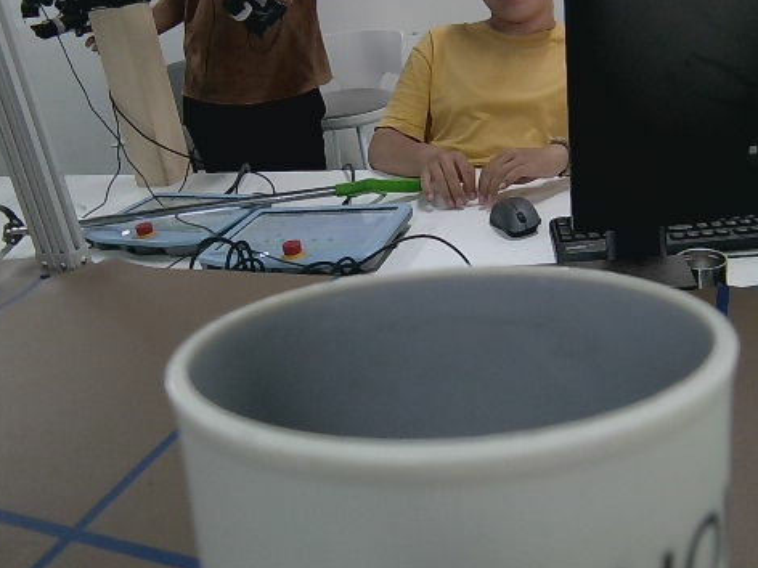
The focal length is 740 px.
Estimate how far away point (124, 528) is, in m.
0.51
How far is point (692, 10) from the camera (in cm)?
68.0
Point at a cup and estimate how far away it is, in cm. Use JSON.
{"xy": [469, 446], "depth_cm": 8.4}
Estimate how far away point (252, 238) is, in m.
1.21
